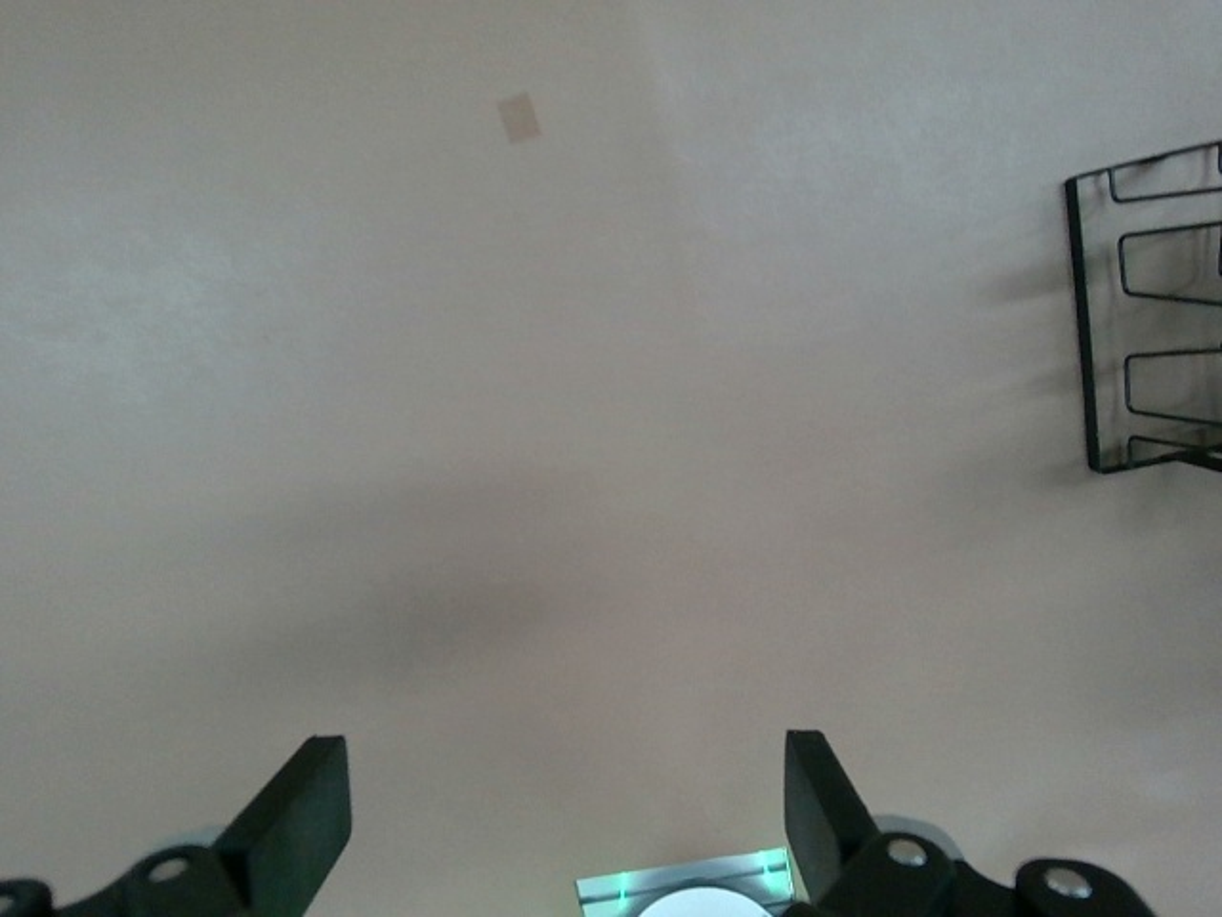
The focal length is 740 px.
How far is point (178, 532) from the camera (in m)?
0.60
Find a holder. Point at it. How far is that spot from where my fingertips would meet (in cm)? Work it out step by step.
Where the fingertips would meet: pixel (570, 746), depth ≈ 16.4 cm
Holder: pixel (1098, 323), depth ≈ 56.1 cm
Ahead = object depth - fingertip depth = 56.1 - 16.4 = 39.7 cm
Right of the fingertips ≈ 37.9 cm
Down from the fingertips ≈ -17.2 cm
Total distance = √(ahead² + right² + down²) = √(39.7² + 37.9² + (-17.2)²) = 57.5 cm
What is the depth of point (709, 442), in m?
0.58
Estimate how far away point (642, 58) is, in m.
0.52
